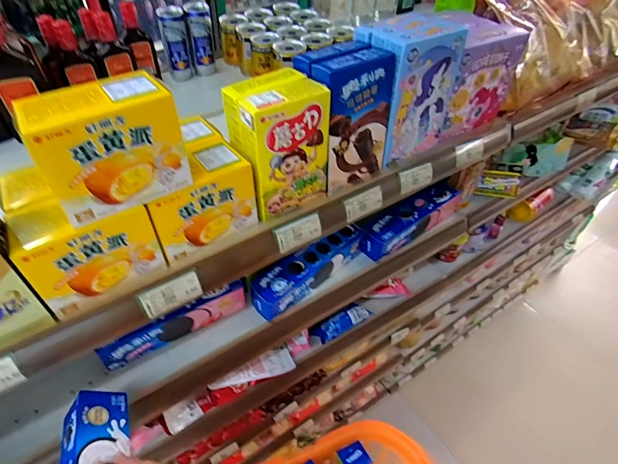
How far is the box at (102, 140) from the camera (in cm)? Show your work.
Endpoints: (34, 164), (178, 116)
Actual size: about 12.6 cm
Size in pixels = sqrt((178 - 34)^2 + (164 - 116)^2) = 152 px
Focal length: about 370 px
Distance from the camera = focal length * actual size / size in pixels = 370 * 12.6 / 152 = 30.7 cm
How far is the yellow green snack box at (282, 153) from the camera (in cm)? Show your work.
Endpoints: (276, 69), (275, 215)
Actual size: about 16.2 cm
Size in pixels = sqrt((276 - 275)^2 + (215 - 69)^2) = 146 px
Distance from the camera = focal length * actual size / size in pixels = 370 * 16.2 / 146 = 41.1 cm
